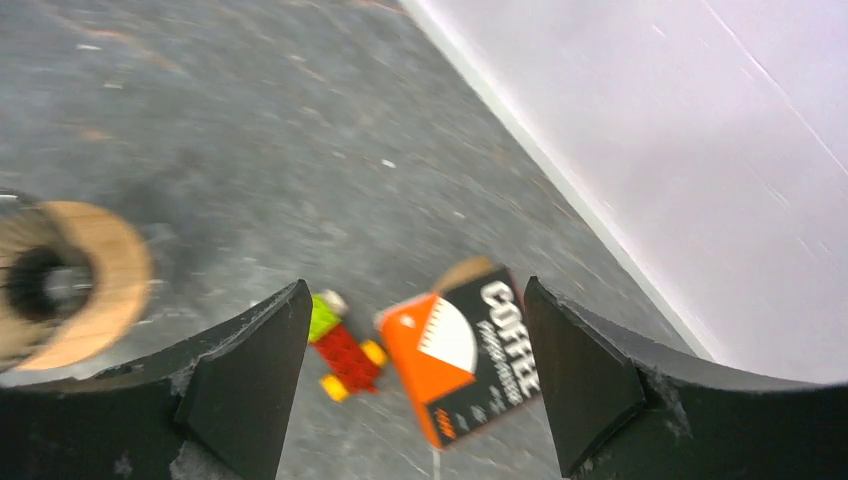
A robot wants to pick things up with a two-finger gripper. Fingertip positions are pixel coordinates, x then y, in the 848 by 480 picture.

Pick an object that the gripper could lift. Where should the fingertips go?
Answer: [[310, 391], [359, 328]]

